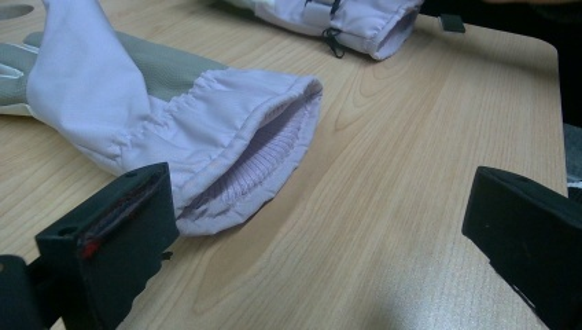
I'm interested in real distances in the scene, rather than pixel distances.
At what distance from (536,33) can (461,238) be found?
306 mm

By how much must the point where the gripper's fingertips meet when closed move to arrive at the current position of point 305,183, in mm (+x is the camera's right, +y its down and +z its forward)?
(-2, 2, 45)

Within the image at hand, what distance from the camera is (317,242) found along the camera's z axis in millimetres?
135

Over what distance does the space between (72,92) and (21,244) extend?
0.073m

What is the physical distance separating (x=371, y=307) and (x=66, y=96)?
16.8 cm

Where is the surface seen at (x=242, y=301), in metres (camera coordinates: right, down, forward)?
(-0.019, 0.053, 0.116)

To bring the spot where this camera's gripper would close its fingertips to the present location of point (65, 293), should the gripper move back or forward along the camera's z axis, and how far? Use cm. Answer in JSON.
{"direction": "back", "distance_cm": 5.9}

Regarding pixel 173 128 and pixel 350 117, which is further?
pixel 350 117

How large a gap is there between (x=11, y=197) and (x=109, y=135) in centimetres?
7.1

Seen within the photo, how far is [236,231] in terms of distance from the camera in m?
0.138

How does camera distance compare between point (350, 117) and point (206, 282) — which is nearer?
point (206, 282)

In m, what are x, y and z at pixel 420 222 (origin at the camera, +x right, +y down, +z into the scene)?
(0.063, 0.027, 0.143)

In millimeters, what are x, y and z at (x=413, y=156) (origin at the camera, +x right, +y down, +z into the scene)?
(72, -5, 176)

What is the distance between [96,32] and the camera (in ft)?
0.551

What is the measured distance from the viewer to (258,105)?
13.2 centimetres

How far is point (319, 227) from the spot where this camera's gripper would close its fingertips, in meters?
0.034

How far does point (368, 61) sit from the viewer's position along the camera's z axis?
0.258 m

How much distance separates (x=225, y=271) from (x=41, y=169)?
0.123 meters

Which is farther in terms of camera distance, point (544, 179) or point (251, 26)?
point (251, 26)

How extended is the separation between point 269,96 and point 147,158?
0.198 ft

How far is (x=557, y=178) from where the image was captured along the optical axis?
0.547 feet

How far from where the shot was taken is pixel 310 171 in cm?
16.5

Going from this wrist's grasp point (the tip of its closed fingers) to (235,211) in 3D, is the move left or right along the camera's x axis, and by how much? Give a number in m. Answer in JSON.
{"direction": "left", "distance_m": 0.035}

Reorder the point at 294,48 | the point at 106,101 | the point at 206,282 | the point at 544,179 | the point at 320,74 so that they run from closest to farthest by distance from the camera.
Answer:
1. the point at 206,282
2. the point at 106,101
3. the point at 544,179
4. the point at 320,74
5. the point at 294,48

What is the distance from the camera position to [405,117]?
0.664ft

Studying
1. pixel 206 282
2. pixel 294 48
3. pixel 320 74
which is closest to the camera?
pixel 206 282

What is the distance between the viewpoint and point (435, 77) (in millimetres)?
242
